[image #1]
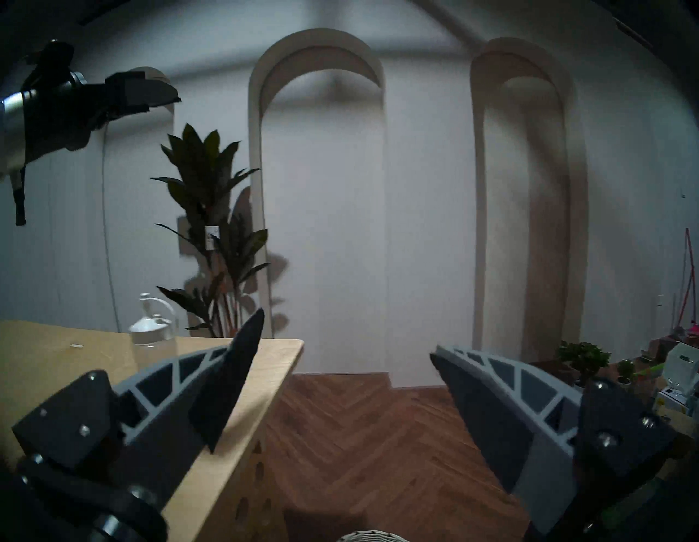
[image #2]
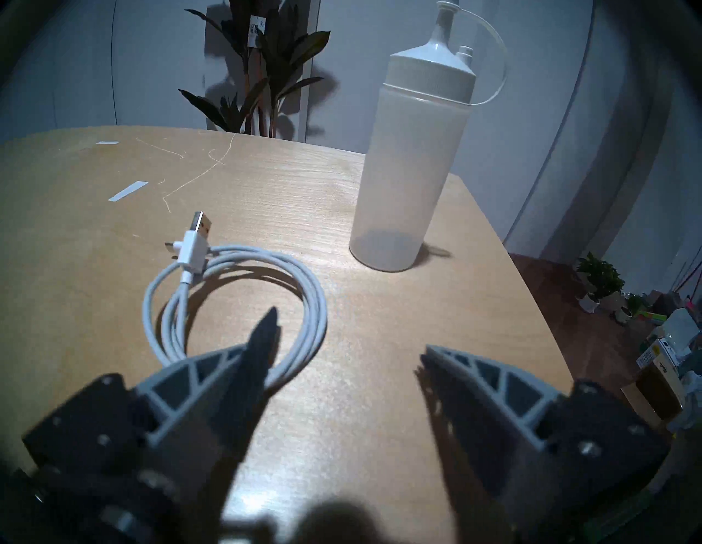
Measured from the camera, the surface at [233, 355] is 0.09 m away.
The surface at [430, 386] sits 0.12 m from the camera.
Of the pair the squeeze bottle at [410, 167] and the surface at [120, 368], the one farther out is the squeeze bottle at [410, 167].
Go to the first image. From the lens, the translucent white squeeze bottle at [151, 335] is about 0.27 m away.
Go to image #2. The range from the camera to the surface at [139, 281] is 0.14 m.
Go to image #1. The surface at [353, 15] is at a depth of 1.35 m.
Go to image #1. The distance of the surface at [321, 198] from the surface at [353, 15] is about 1.14 m.
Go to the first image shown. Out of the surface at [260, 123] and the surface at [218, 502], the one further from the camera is the surface at [260, 123].
